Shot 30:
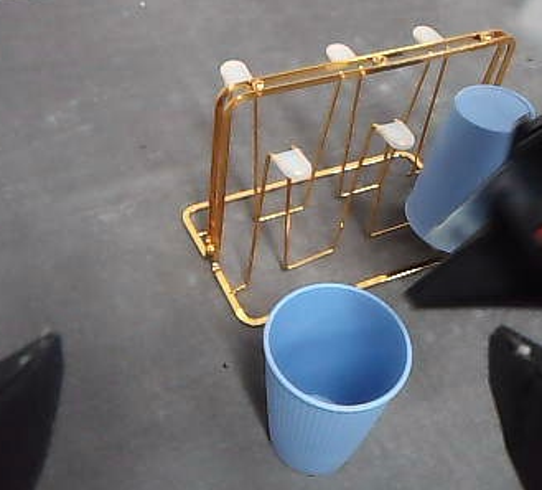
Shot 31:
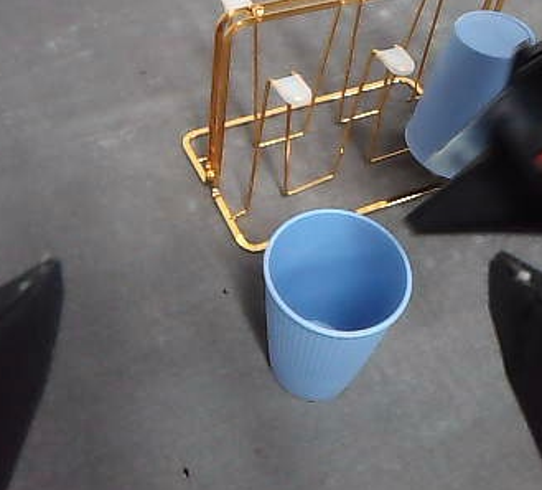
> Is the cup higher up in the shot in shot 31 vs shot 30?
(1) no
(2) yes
(2) yes
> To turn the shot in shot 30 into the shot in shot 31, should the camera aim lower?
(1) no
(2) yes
(2) yes
